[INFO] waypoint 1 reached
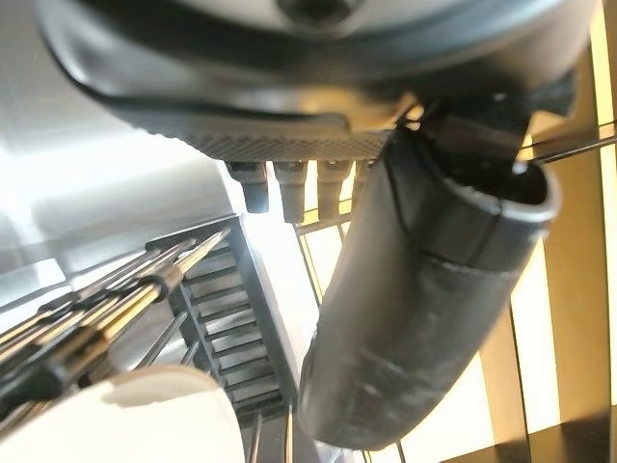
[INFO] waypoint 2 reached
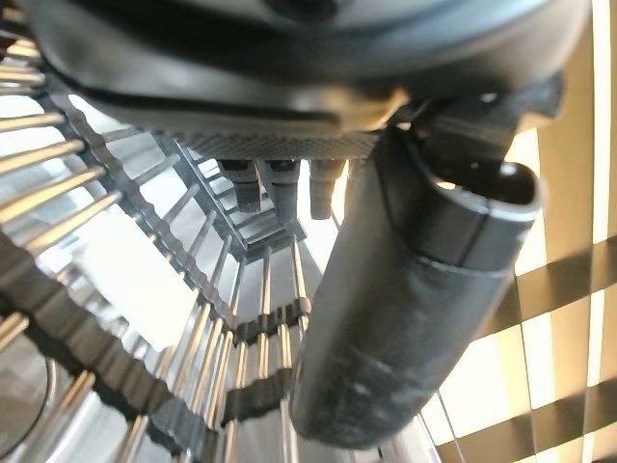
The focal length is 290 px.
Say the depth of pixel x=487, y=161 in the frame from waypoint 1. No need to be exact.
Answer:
0.06 m
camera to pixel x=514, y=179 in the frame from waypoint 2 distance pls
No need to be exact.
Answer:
0.06 m
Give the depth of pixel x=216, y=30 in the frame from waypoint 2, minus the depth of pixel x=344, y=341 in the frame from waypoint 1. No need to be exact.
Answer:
-0.03 m
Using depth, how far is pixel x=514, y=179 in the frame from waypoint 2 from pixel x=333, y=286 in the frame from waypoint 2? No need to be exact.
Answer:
0.04 m
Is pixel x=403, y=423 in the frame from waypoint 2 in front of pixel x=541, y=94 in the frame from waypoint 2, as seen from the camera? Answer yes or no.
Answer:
no
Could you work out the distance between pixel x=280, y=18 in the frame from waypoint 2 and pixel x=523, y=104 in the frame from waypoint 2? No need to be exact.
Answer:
0.04 m
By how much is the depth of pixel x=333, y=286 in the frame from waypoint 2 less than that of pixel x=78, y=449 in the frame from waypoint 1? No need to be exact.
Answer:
0.03 m
